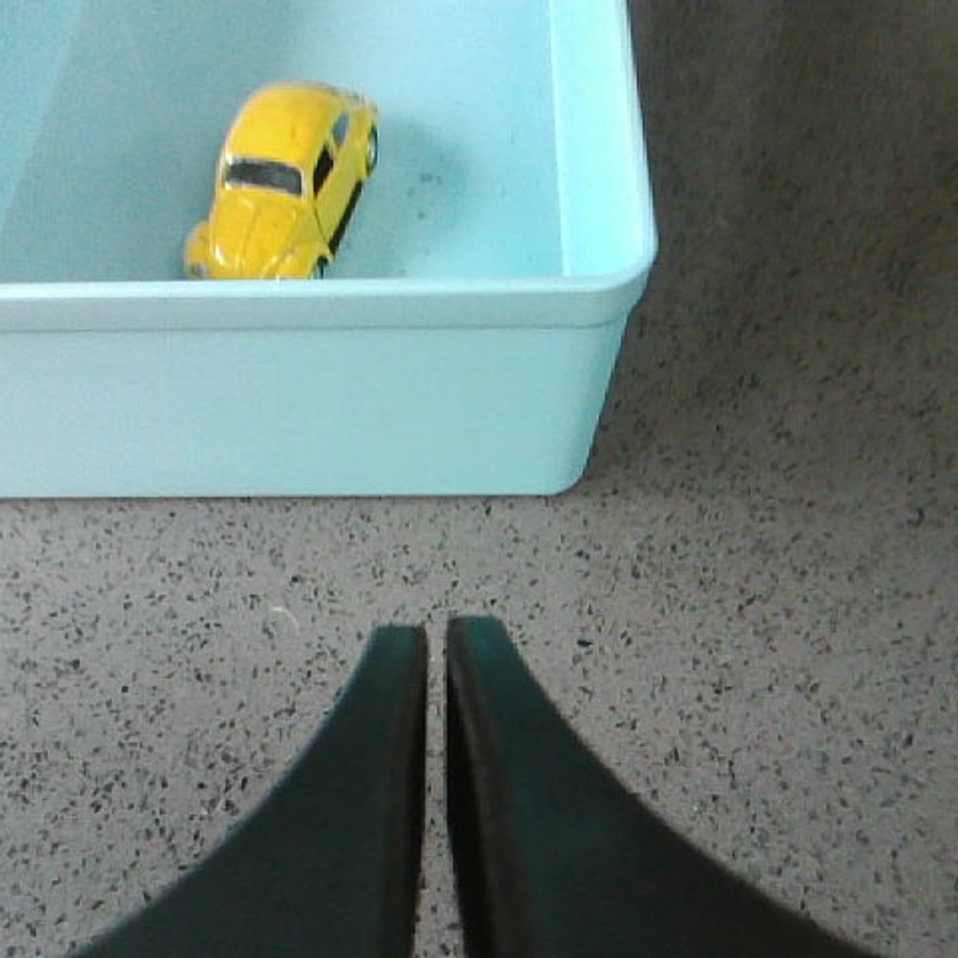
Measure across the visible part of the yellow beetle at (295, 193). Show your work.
True size: about 4.9 cm
Endpoints: (218, 164), (350, 214)
Size in the image = sqrt((350 - 218)^2 + (214 - 164)^2) = 141 px
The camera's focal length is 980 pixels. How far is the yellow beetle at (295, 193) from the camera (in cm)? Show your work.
Depth = focal length * true size / size in the image = 980 * 4.9 / 141 = 34.1 cm
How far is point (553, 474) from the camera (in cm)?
28.5
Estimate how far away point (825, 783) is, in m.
0.25
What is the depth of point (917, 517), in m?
0.29
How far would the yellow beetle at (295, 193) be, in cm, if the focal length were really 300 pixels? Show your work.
Depth = focal length * true size / size in the image = 300 * 4.9 / 141 = 10.4 cm
